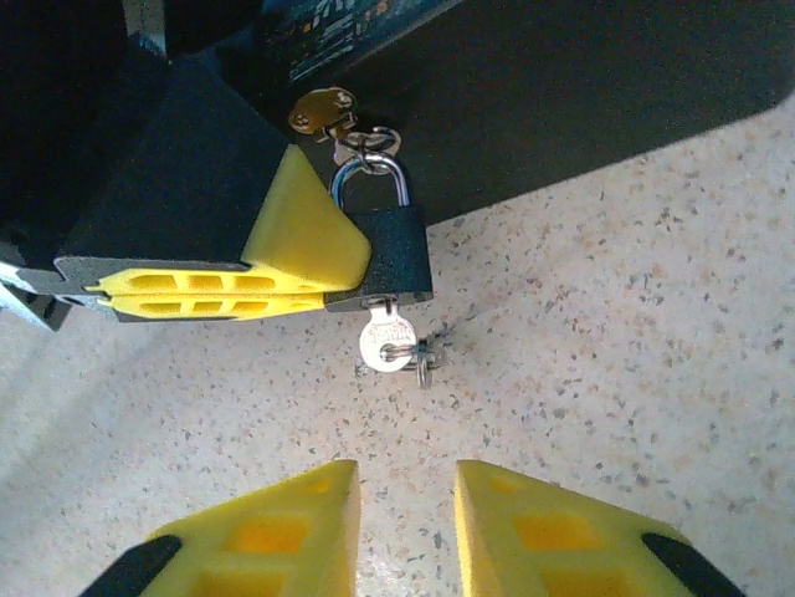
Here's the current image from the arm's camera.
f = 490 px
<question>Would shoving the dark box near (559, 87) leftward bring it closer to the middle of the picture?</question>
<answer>yes</answer>
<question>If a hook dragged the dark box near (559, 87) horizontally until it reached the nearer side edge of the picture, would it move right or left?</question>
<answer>right</answer>
